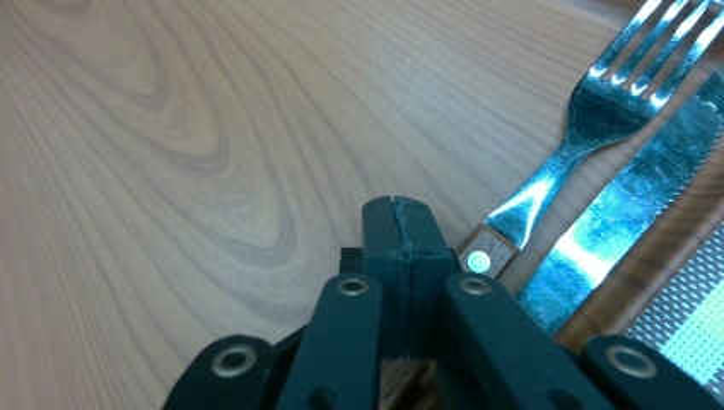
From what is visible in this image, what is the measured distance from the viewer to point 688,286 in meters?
0.10

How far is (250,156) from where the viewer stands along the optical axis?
13.9 centimetres

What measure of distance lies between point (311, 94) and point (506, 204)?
0.269 feet

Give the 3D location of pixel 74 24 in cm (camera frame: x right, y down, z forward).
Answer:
(-14.9, -9.3, 19.1)

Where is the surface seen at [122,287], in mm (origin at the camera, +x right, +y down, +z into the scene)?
(-86, 30, 132)

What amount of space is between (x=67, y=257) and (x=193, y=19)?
0.12 m

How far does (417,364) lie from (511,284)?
40 mm

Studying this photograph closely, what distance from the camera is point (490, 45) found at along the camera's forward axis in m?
0.14

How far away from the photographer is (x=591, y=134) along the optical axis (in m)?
0.11

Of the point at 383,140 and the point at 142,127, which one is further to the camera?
the point at 142,127

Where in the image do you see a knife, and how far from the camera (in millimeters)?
(629, 200), 103 millimeters

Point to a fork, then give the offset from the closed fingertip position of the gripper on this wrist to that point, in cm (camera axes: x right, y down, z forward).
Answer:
(596, 110), offset (6.6, -3.6, 0.4)

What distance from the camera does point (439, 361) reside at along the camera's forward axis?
7.6 centimetres

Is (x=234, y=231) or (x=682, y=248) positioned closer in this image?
(x=682, y=248)

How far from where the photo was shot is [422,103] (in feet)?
0.43

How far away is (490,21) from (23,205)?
0.672 ft

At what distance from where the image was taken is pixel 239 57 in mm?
158

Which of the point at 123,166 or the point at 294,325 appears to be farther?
the point at 123,166

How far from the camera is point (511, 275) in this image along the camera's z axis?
0.11 meters
